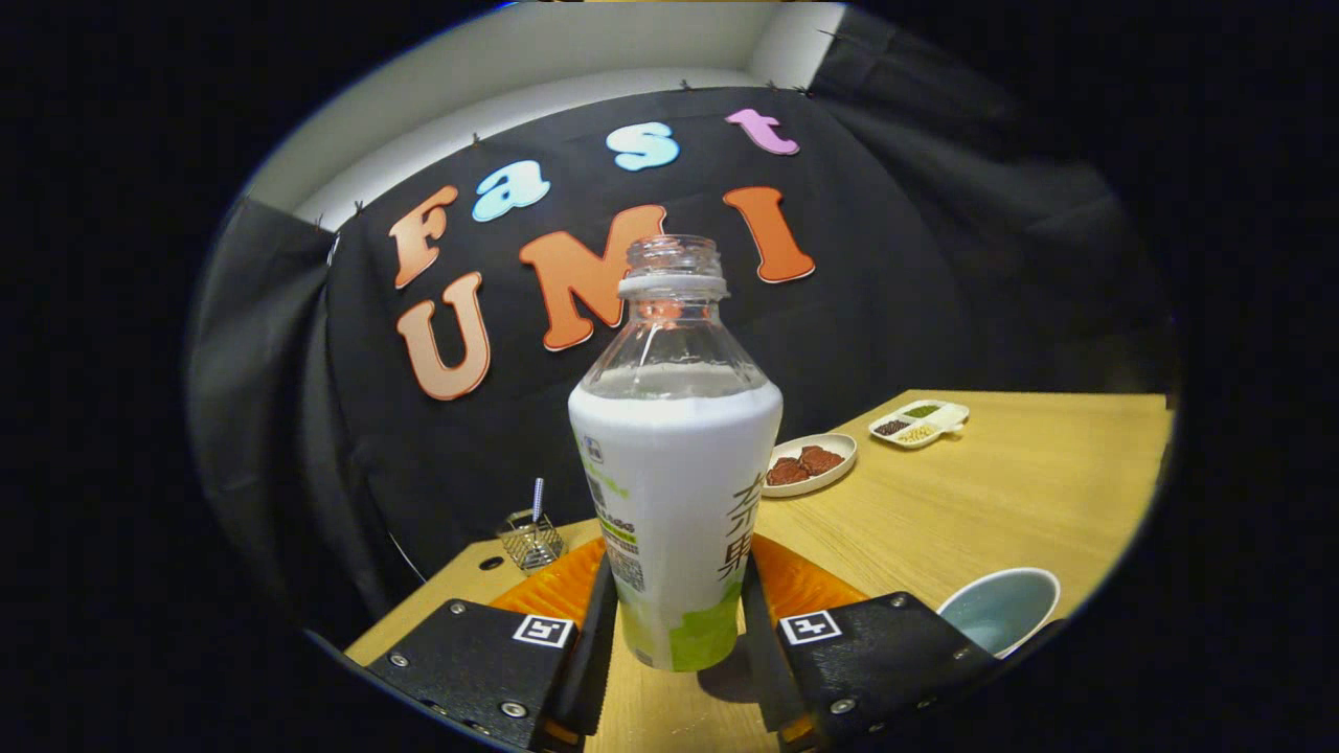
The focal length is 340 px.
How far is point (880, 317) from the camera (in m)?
0.709
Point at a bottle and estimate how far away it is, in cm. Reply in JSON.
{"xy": [676, 401], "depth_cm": 7.5}
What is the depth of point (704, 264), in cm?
8.6
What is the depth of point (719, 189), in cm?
68.2
